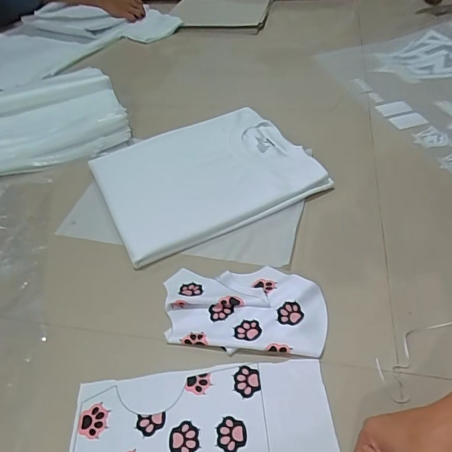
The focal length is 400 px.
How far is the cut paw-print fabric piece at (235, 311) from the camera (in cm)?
56.1
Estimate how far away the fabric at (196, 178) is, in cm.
77.3
